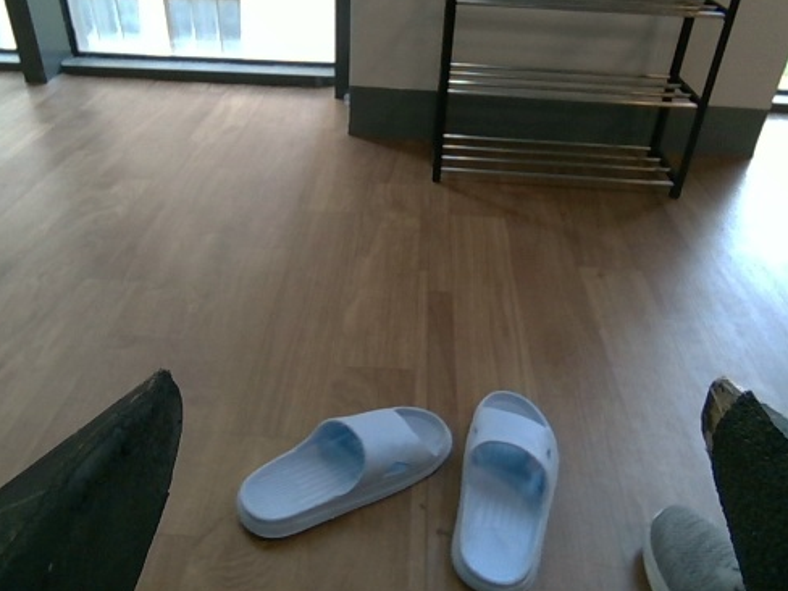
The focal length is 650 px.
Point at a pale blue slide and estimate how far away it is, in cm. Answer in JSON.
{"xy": [511, 469], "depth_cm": 67.4}
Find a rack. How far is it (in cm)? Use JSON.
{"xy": [632, 162], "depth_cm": 140.4}
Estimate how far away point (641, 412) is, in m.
0.772
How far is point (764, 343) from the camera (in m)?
0.884
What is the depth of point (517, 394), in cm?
75.6
